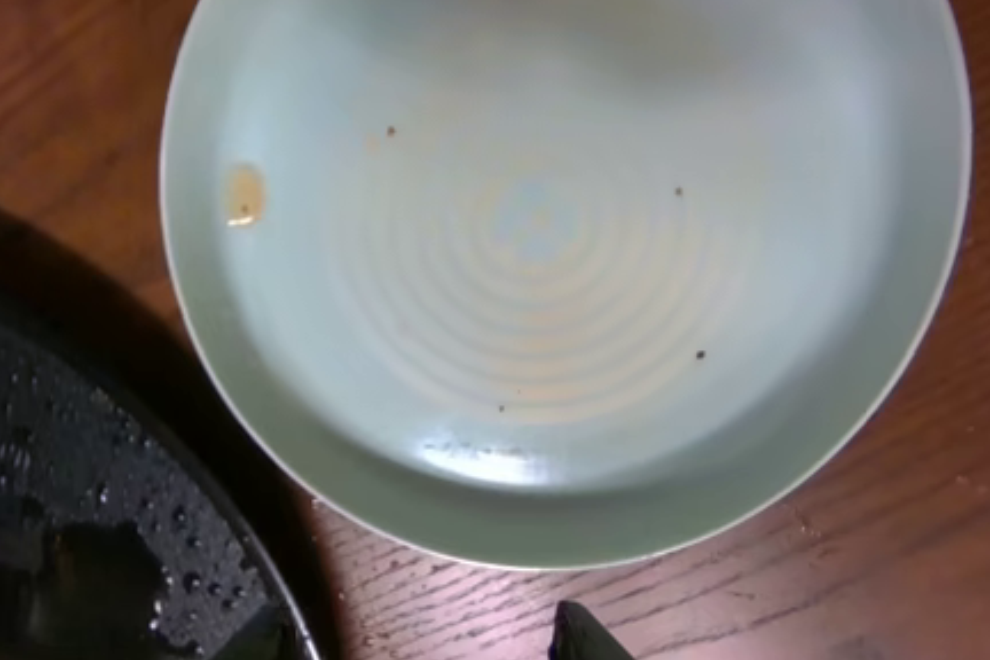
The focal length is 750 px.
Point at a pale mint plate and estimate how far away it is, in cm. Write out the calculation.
Location: (562, 211)
Edges: (173, 277), (947, 277)
Span in the image = 947 - 173 = 774 px
True span ~ 19.0 cm
Distance = focal length * true span / span in the image = 750 * 19.0 / 774 = 18.4 cm
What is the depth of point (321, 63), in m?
0.19
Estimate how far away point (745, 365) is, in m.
0.20
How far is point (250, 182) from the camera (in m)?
0.20
